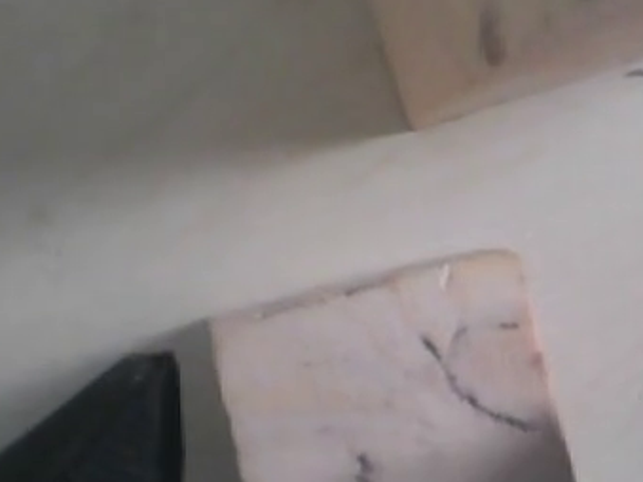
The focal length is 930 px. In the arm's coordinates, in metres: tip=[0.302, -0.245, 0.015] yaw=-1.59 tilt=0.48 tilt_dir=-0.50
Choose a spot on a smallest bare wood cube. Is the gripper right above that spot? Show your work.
Smallest bare wood cube: pixel (384, 437)
Going straight down, the gripper lands at: (432, 426)
Error right in the image ≈ -0.007 m
Error up in the image ≈ 0.000 m
Image right, in the arm's axes = (cos(yaw), sin(yaw)) = (cos(-1.59), sin(-1.59)) = (-0.019, -1.000)
Image up, in the arm's axes = (-sin(yaw), cos(yaw)) = (1.000, -0.019)
Move = error right × image right + error up × image up = -0.007 × (-0.019, -1.000) + 0.000 × (1.000, -0.019) = (0.000, 0.007) m
New position = tip + move = (0.302, -0.245) + (0.000, 0.007) = (0.302, -0.238) m
Distance to move = √(0.000² + 0.007²) = 0.007 m
Lined up (within 0.02 m)? 0.007 < 0.02, so yes
